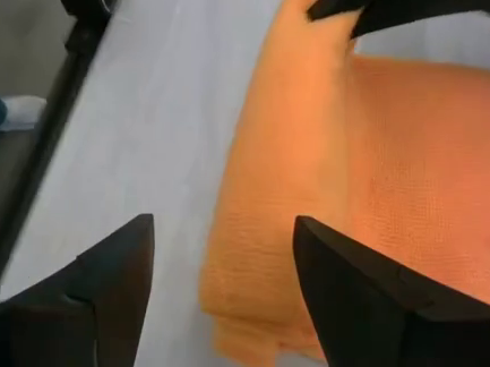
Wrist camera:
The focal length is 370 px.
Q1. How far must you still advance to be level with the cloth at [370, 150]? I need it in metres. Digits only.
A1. 0.08

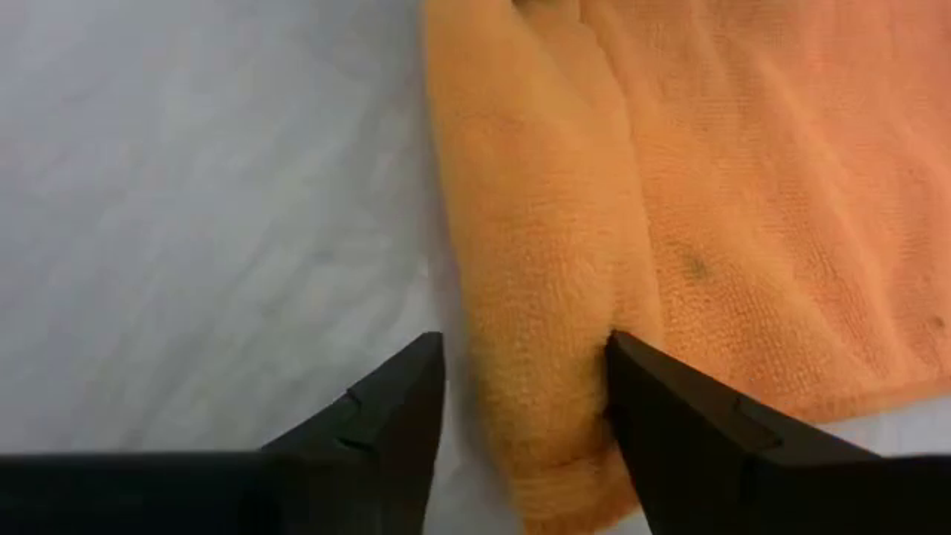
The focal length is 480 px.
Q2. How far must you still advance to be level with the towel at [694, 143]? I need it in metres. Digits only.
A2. 0.07

